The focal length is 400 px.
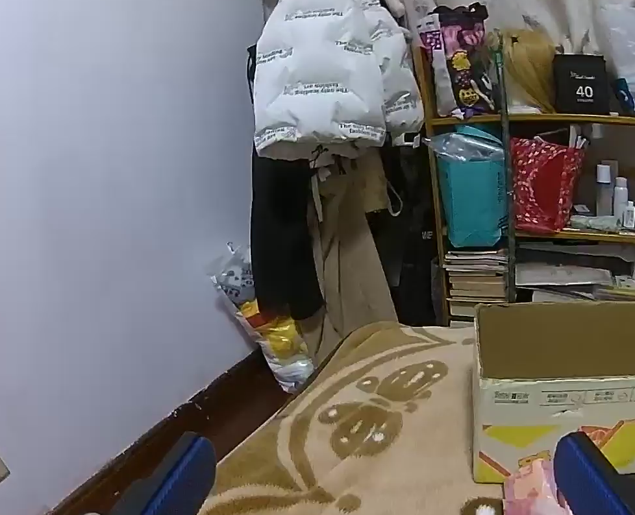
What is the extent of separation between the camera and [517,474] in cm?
25.1

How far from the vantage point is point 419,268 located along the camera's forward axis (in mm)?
1222

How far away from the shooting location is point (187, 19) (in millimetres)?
1080

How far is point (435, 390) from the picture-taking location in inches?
17.13

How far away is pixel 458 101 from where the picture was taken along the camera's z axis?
0.976 m

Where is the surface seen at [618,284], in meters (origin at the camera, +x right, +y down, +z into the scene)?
(0.836, 0.046, 0.894)

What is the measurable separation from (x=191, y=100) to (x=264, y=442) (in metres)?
1.039

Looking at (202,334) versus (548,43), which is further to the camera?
(202,334)

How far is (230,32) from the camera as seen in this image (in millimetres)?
1209

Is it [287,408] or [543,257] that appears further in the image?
[543,257]

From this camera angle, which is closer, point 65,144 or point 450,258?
point 65,144

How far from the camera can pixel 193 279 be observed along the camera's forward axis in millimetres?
1160

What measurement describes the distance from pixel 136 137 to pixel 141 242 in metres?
0.292

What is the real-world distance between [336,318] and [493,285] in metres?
0.476

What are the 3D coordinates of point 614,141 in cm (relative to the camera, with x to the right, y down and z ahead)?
(89.9, -41.3, 97.1)

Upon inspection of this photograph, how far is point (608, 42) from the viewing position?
734 millimetres

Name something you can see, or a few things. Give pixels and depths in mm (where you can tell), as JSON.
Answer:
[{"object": "white puffer jacket", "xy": [326, 66], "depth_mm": 809}, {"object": "open cardboard box", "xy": [599, 377]}]

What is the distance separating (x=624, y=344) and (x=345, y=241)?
2.818 feet
